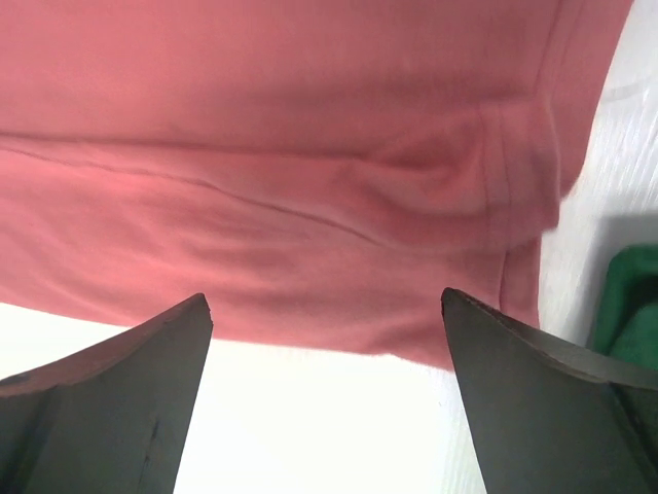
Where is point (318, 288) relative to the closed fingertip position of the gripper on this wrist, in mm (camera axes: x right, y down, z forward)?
(-4, 1, 40)

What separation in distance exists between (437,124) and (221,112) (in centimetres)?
8.9

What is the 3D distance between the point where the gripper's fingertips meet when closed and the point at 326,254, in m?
0.035

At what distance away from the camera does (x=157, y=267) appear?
0.206m

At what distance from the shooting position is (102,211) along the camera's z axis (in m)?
0.202

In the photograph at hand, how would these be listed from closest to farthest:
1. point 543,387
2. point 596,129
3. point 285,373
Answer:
point 543,387 → point 596,129 → point 285,373

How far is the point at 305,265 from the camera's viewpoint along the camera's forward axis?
18.5cm

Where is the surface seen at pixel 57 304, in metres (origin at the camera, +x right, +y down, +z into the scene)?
(-0.167, 0.033, 0.239)

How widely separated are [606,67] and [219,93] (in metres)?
0.141

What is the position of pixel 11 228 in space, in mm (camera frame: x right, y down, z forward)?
(-181, -12, 222)

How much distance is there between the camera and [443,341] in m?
0.183

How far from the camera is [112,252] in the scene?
0.210 meters

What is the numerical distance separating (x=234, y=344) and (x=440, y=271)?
0.122 m

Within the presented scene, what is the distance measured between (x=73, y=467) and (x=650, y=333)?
6.79 inches

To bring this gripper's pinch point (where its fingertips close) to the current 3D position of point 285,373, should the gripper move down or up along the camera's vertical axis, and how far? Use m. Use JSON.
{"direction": "down", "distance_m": 0.051}

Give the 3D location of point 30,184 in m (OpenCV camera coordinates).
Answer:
(-0.159, -0.035, 0.209)

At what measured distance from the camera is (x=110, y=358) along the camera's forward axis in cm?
8.6

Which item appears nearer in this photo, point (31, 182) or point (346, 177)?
point (346, 177)

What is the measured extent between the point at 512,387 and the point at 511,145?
87 mm

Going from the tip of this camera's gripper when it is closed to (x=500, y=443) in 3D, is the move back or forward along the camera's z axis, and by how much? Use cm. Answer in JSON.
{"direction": "back", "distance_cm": 4.9}

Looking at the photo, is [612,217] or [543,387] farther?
[612,217]

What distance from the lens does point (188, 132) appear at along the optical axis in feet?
0.569

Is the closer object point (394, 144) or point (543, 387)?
point (543, 387)

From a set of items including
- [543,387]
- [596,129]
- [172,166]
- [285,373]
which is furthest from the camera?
[285,373]

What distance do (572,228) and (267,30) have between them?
13.9 cm

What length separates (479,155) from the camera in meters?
0.145

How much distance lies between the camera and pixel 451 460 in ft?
0.708
